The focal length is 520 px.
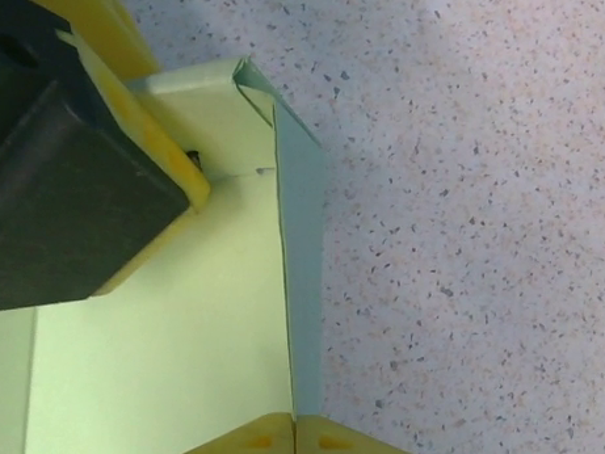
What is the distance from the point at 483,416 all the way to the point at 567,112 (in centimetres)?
17.6

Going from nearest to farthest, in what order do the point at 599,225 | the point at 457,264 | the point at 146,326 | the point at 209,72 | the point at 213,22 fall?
the point at 209,72 < the point at 146,326 < the point at 213,22 < the point at 457,264 < the point at 599,225

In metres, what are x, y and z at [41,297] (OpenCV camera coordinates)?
(-0.056, 0.015, 0.107)

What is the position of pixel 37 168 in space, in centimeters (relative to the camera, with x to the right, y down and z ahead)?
(-4.1, -0.9, 7.8)

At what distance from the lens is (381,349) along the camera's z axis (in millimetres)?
218

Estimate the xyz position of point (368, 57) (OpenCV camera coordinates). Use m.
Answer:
(0.030, -0.078, 0.242)

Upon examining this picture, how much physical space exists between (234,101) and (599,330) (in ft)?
0.83

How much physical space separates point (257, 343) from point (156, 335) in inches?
1.29

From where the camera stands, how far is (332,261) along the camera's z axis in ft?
0.71

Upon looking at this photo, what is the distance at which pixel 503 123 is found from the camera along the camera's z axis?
271 mm

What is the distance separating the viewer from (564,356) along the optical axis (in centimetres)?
26.2

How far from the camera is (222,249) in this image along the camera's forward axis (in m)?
0.15

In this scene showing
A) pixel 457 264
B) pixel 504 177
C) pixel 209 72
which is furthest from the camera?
pixel 504 177

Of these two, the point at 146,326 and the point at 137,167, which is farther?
the point at 146,326

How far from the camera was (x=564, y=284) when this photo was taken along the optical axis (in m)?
0.27

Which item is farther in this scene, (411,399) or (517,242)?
(517,242)

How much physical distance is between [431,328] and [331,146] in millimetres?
93

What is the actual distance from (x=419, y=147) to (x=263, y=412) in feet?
0.50

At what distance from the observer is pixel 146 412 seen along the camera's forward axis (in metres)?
0.15

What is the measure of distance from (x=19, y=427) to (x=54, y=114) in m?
0.13

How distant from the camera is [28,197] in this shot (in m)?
0.08

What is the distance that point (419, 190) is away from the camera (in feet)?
0.79

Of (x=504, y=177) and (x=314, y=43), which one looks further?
(x=504, y=177)
